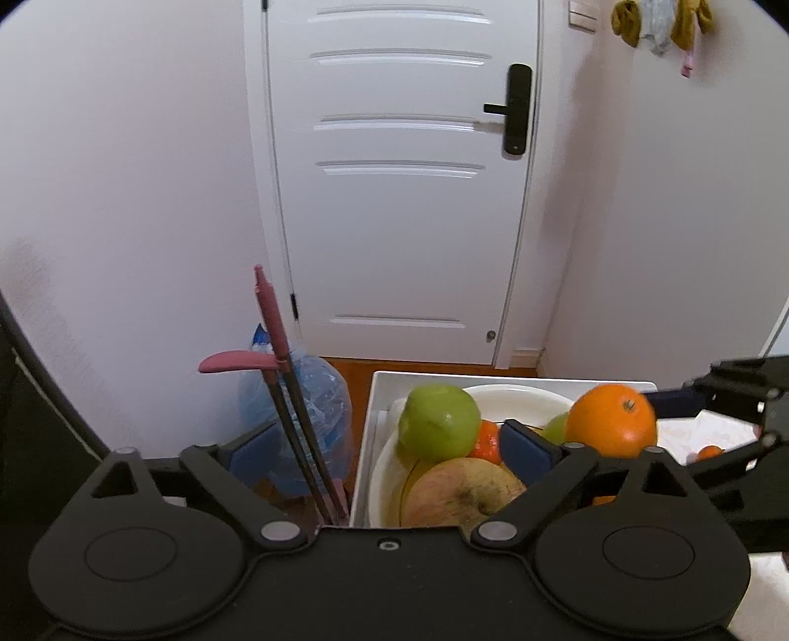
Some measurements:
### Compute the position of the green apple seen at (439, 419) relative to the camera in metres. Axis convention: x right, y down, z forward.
(0.028, 0.045, 0.210)

